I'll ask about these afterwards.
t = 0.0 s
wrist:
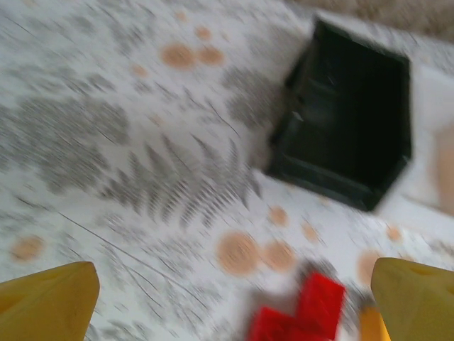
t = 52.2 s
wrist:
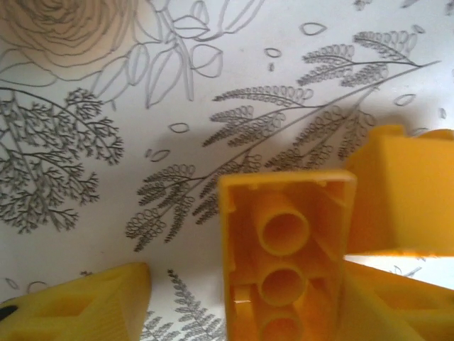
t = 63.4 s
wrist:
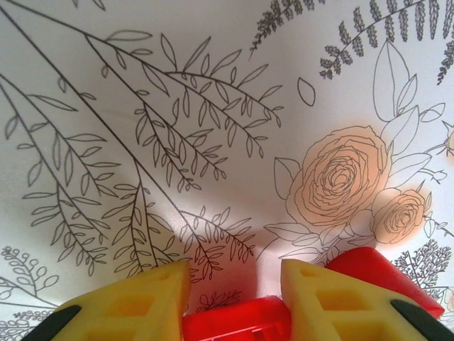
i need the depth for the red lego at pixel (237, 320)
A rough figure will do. 84 millimeters.
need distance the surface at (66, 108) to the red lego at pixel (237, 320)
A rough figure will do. 74 millimeters.
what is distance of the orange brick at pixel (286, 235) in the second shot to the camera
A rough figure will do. 75 millimeters.
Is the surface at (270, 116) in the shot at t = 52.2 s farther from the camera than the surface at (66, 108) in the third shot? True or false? True.
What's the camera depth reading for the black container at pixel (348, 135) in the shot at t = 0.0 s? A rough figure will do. 342 millimeters.
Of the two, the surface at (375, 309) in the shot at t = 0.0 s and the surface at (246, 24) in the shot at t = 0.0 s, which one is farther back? The surface at (246, 24) in the shot at t = 0.0 s.
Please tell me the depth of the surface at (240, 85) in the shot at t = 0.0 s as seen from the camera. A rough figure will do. 339 millimeters.
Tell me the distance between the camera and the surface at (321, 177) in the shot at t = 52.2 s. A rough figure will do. 68 millimeters.
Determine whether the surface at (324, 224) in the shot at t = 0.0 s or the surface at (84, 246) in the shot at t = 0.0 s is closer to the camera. The surface at (84, 246) in the shot at t = 0.0 s.
